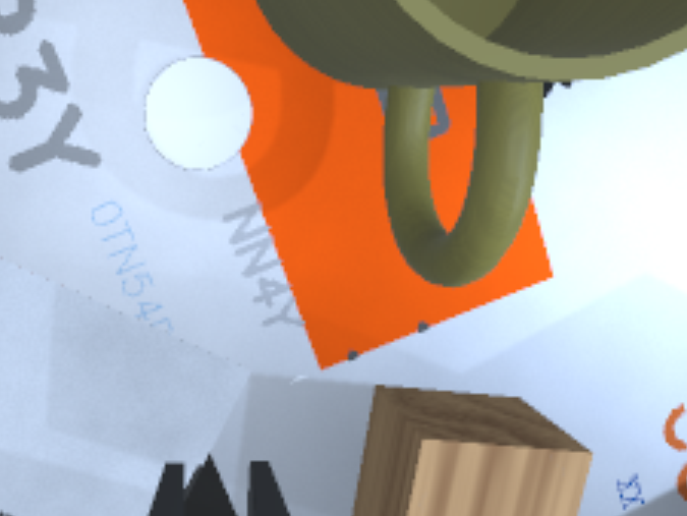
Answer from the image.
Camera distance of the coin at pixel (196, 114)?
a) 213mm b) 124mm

a

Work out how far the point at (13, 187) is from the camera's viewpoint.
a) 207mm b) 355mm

a

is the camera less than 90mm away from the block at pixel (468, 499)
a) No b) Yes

a

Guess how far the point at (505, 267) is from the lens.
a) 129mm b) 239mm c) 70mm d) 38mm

b

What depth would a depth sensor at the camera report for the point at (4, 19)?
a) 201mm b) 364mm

a

